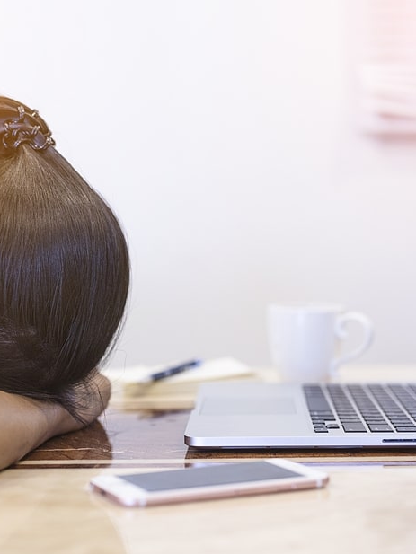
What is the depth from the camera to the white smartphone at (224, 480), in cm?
56.6
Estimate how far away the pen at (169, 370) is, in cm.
112.9
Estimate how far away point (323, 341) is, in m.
1.135
